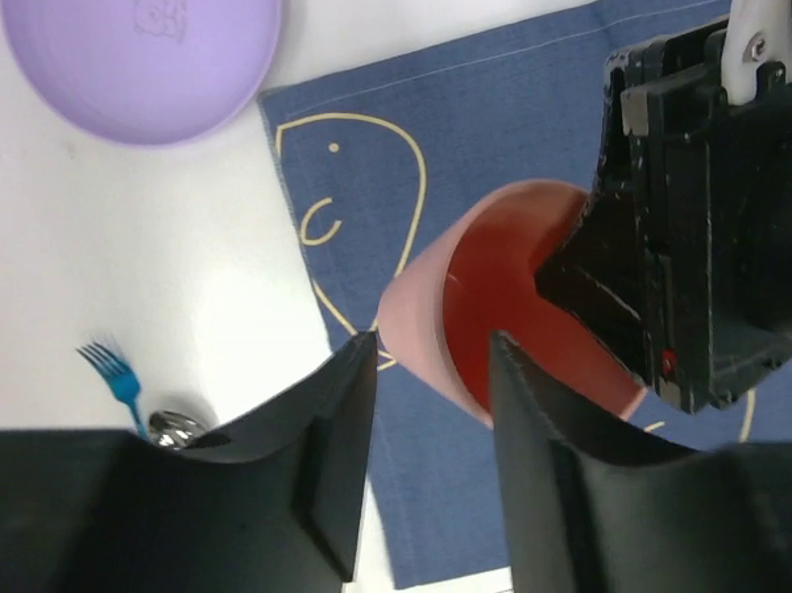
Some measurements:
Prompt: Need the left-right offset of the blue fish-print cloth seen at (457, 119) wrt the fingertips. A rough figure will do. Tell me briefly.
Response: From here, 2 centimeters to the right.

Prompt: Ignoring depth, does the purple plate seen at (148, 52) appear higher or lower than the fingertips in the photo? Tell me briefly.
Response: In the photo, the purple plate seen at (148, 52) appears higher than the fingertips.

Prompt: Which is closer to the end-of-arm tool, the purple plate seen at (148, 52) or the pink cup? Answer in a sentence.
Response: My pick is the pink cup.

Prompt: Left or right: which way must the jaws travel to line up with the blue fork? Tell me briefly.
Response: Easy: left.

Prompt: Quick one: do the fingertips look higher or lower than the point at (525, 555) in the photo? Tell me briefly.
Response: The fingertips are higher in the photo.

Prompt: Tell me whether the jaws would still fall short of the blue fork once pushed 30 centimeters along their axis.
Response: No

